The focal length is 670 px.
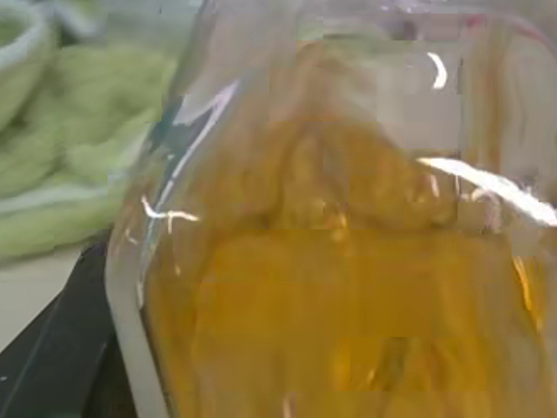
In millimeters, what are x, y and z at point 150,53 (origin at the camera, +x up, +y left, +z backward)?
(69, 57, -296)

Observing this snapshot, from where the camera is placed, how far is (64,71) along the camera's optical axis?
28.0cm

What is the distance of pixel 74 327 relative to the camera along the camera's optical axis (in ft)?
0.226

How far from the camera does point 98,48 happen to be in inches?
11.42

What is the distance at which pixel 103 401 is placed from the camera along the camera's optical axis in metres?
0.065

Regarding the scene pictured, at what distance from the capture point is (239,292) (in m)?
0.076

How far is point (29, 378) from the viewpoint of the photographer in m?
0.066

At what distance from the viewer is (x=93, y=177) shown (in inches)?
10.44

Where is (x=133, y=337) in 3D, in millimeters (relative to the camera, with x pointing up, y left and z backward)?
(-13, 14, -69)

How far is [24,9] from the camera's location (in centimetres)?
26.1

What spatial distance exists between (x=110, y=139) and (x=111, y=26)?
5.3 cm

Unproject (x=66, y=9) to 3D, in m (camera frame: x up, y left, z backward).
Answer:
(0.087, 0.093, -0.290)

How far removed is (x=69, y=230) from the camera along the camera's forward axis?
245mm
